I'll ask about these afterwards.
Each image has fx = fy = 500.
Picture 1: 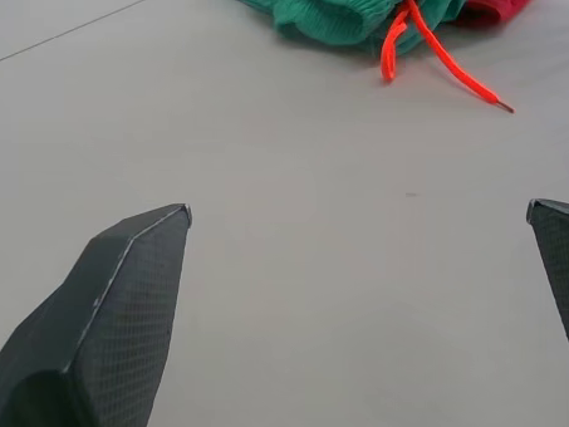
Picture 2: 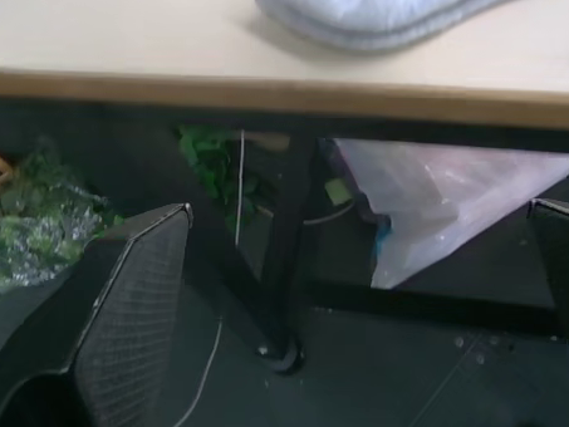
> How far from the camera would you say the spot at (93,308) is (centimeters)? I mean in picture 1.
6.3 centimetres.
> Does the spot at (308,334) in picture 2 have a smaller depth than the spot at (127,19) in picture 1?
No.
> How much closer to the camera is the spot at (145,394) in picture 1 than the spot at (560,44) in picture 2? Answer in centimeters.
13.0 centimetres.
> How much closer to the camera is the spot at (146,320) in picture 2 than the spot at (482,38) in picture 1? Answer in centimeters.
28.1 centimetres.
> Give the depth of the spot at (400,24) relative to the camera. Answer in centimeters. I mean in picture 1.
30.2 centimetres.
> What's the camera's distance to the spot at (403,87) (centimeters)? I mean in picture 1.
29.5 centimetres.
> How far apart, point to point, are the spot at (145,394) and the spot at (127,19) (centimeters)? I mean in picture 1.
37.6 centimetres.
